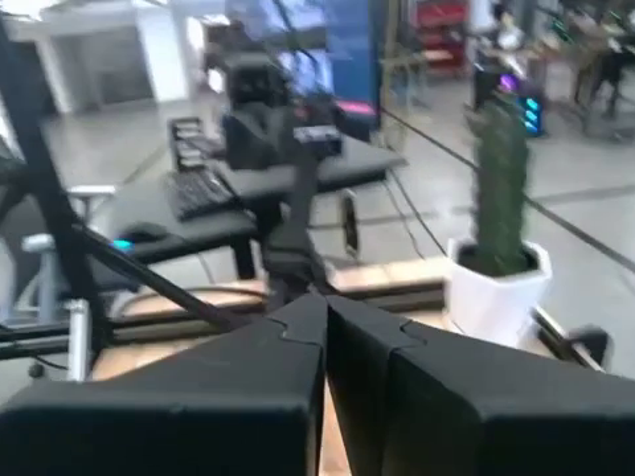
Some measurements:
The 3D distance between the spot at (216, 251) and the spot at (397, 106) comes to 501.6 cm.
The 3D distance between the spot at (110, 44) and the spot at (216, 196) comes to 426.9 cm.
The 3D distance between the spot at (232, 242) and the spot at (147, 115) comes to 436.7 cm.
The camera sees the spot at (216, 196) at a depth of 113.2 cm.
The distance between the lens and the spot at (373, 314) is 8.5 cm.
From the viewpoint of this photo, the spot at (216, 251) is 104.4 cm away.
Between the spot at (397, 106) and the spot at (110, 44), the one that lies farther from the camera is the spot at (397, 106).
